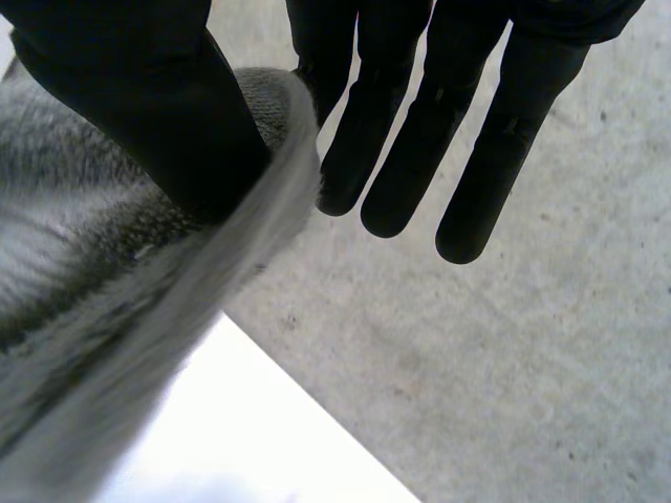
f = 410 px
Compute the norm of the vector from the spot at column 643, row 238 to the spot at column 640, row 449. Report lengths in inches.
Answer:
11.3 in.
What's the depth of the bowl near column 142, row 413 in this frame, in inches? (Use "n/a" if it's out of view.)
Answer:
n/a
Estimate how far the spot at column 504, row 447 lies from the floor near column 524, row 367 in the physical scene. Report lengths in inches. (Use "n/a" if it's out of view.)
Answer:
5.0 in.
